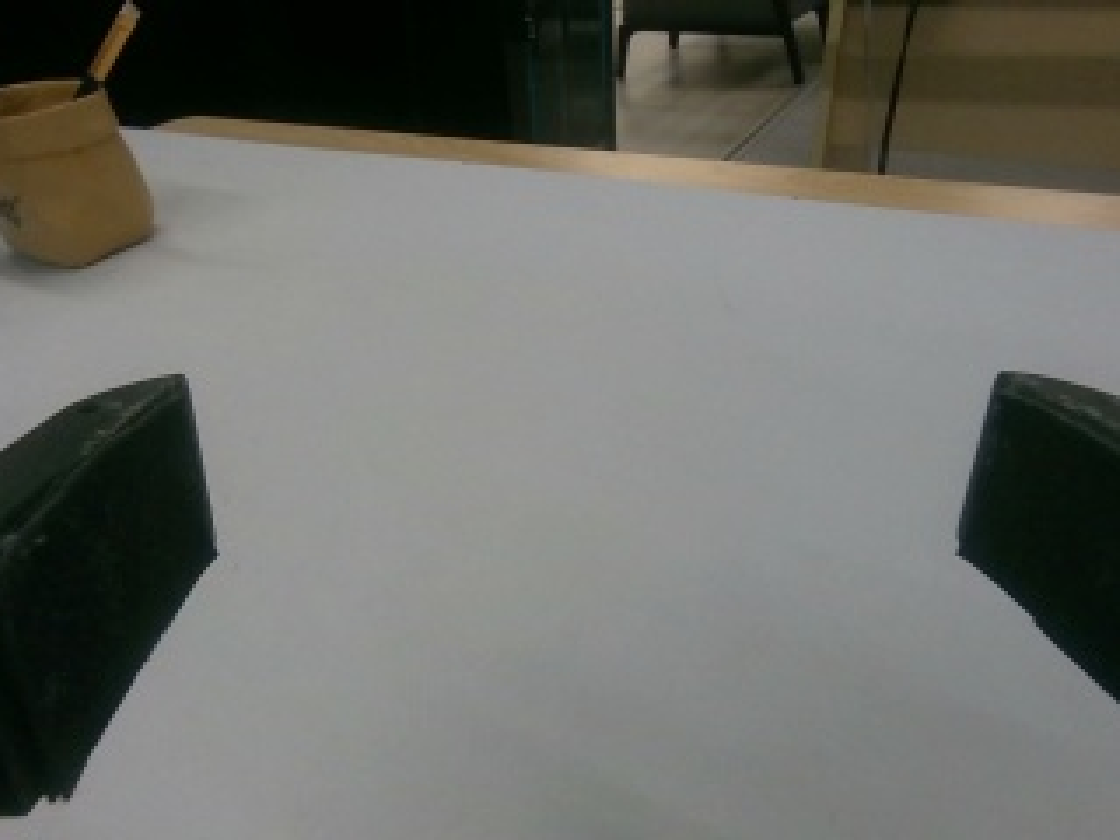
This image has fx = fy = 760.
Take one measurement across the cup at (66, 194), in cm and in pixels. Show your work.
True span ~ 10.4 cm
Endpoints: (17, 84), (95, 260)
Span in the image = sqrt((95 - 17)**2 + (260 - 84)**2) = 193 px
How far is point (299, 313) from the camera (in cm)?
33.3
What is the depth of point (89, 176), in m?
0.377
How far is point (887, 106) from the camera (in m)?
1.374
